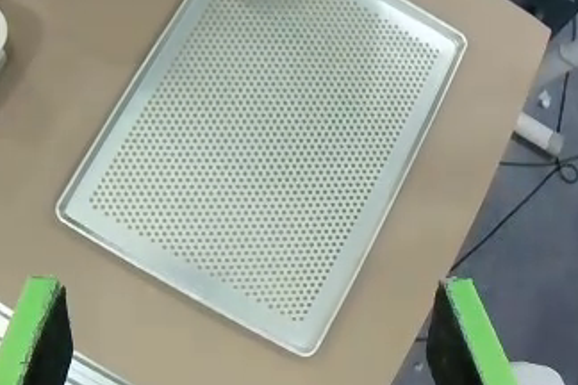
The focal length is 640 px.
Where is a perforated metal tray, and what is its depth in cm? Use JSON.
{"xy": [248, 163], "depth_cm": 67.9}
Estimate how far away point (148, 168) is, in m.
0.669
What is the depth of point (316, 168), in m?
0.684
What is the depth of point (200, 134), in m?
0.681
